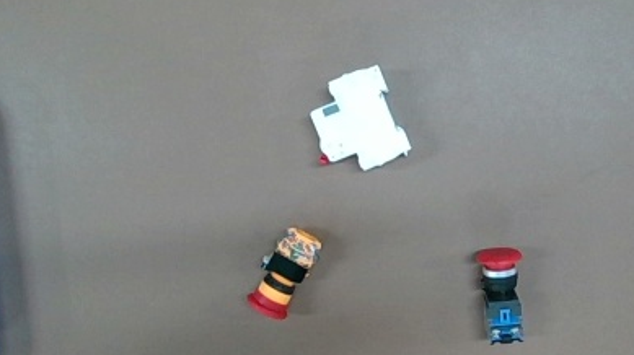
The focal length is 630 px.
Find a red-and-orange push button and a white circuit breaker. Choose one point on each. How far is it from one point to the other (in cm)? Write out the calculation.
Red-and-orange push button: at (286, 272), depth ≈ 53.6 cm
White circuit breaker: at (359, 121), depth ≈ 51.1 cm
Offset across the image ≈ 14.0 cm
Depth offset = 53.6 - 51.1 = 2.5 cm
Distance = √(offset across the image² + depth offset²) = √(14.0² + 2.5²) = 14.2 cm
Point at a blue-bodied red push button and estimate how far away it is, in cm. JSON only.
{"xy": [499, 293], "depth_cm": 53.3}
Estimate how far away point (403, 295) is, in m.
0.568
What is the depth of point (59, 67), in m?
0.543
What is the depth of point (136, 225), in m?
0.563
